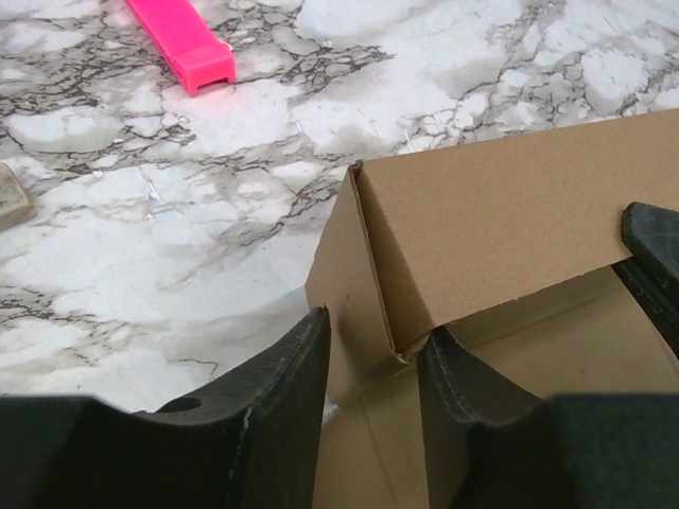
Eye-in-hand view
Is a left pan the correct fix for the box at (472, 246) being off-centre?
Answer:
no
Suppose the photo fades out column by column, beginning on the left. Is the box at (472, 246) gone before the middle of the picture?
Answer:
no
